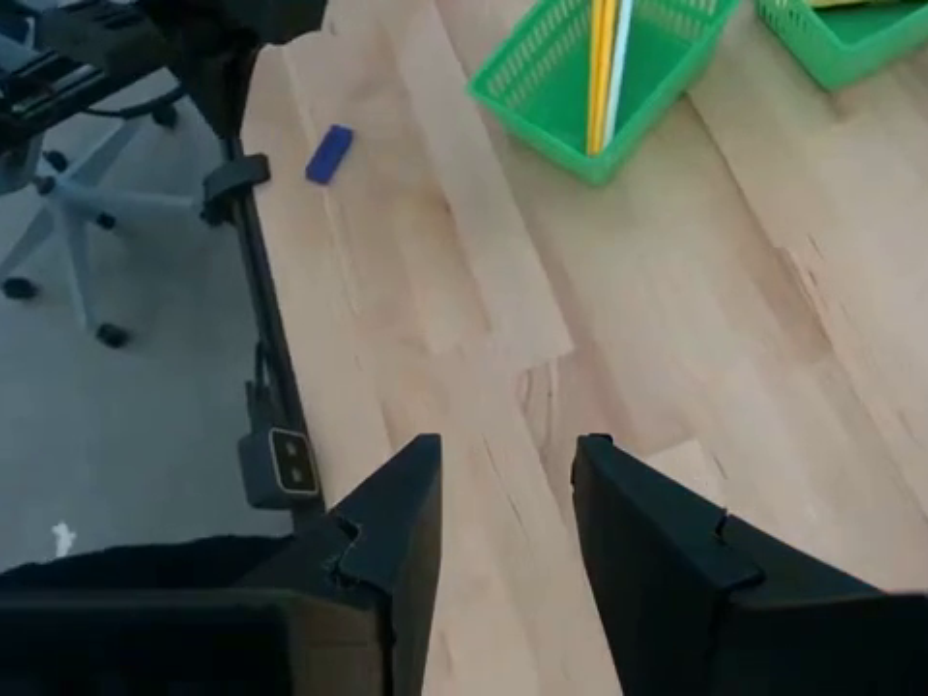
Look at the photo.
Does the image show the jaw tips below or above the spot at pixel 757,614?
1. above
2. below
1
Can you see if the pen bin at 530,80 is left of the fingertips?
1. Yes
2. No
2
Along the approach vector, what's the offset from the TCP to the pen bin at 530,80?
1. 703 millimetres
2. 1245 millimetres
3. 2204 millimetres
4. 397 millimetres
4
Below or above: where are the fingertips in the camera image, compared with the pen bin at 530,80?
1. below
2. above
1
